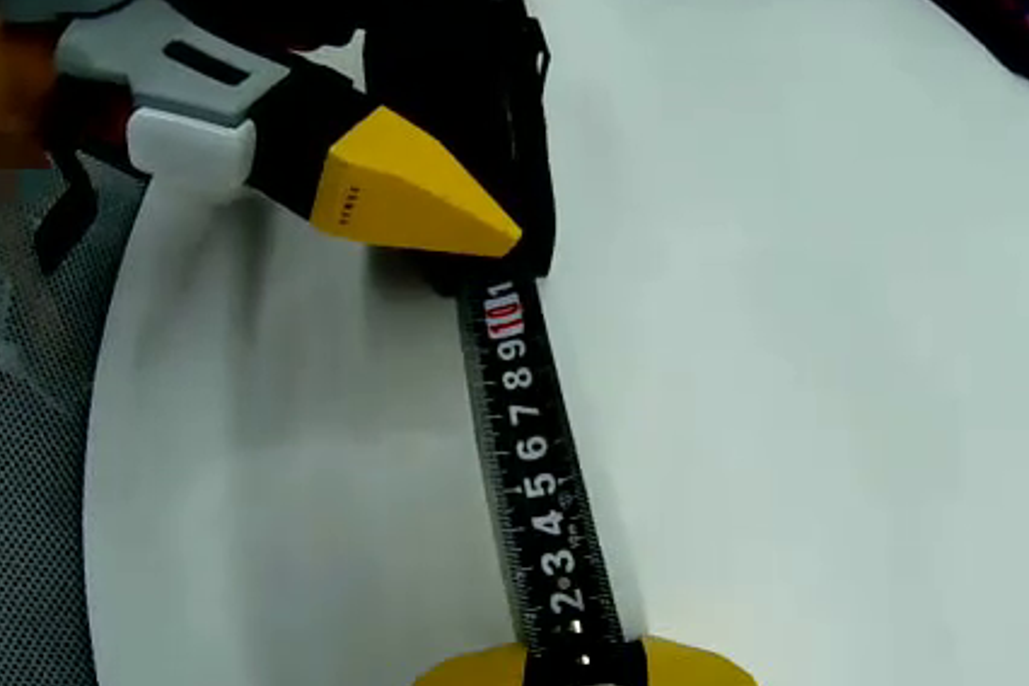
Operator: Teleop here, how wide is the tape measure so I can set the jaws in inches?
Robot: 1 inch.
